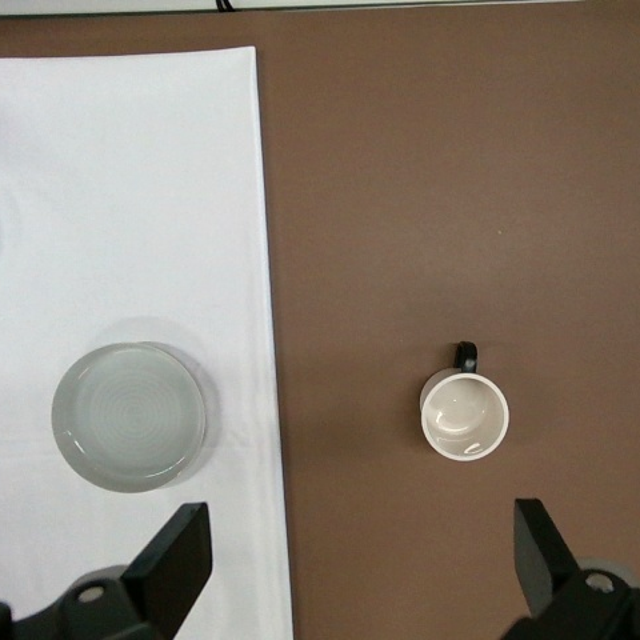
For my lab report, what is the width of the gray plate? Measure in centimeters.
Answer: 18.7
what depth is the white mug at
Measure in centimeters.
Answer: 64.2
